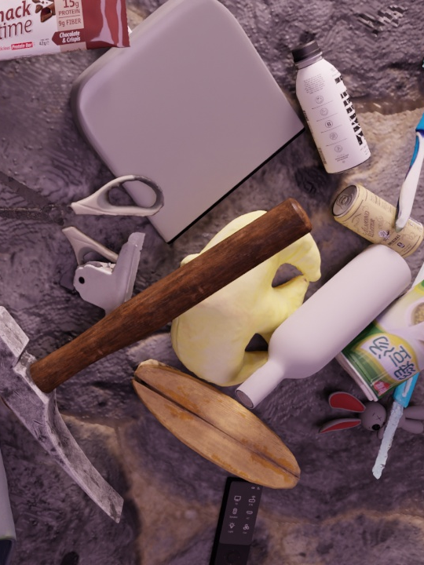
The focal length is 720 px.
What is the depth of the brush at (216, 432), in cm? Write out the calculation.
Edge pixels: (134, 371), (297, 483)
True span across the line of sight ≈ 18.6 cm
Span in pixels = sqrt((297 - 134)^2 + (483 - 371)^2) = 198 px
Distance = focal length * true span / span in pixels = 720 * 18.6 / 198 = 67.6 cm
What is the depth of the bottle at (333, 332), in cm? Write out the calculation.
Edge pixels: (241, 402), (400, 255)
True span across the line of sight ≈ 19.4 cm
Span in pixels = sqrt((400 - 241)^2 + (402 - 255)^2) = 217 px
Distance = focal length * true span / span in pixels = 720 * 19.4 / 217 = 64.4 cm
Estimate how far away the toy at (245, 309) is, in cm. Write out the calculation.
Edge pixels: (309, 233), (212, 383)
True span across the line of sight ≈ 16.1 cm
Span in pixels = sqrt((309 - 212)^2 + (383 - 233)^2) = 179 px
Distance = focal length * true span / span in pixels = 720 * 16.1 / 179 = 64.8 cm
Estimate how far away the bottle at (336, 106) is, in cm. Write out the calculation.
Edge pixels: (302, 44), (351, 168)
True span across the line of sight ≈ 11.9 cm
Span in pixels = sqrt((351 - 302)^2 + (168 - 44)^2) = 133 px
Distance = focal length * true span / span in pixels = 720 * 11.9 / 133 = 64.4 cm
